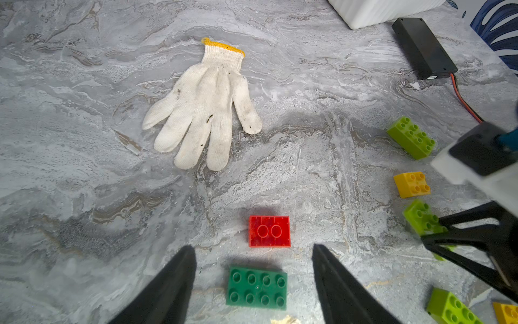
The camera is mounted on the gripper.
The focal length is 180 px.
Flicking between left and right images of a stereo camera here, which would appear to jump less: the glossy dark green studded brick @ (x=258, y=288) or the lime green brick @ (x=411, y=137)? the lime green brick
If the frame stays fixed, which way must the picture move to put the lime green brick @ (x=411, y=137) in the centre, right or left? left
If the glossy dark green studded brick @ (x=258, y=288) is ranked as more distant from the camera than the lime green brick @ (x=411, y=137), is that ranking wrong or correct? wrong
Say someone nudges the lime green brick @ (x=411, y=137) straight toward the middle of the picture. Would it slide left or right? left
